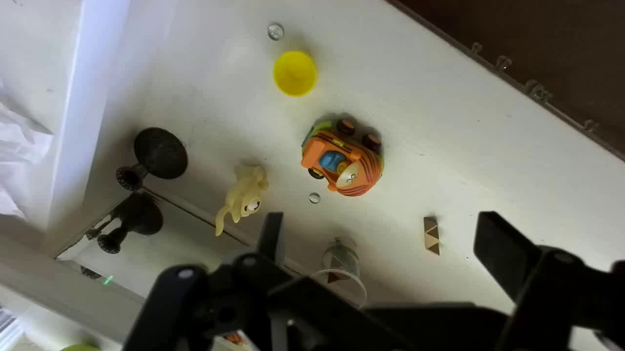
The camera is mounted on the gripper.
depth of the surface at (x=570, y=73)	113 cm
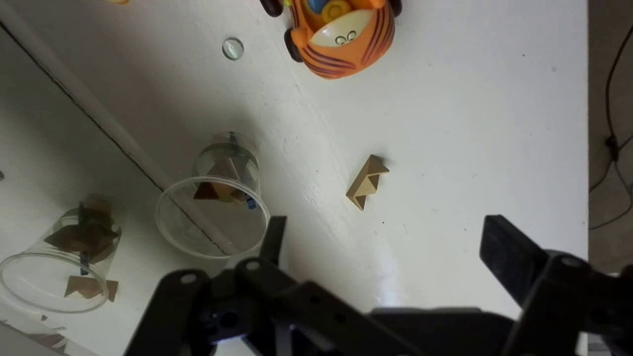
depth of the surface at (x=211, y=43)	32 cm
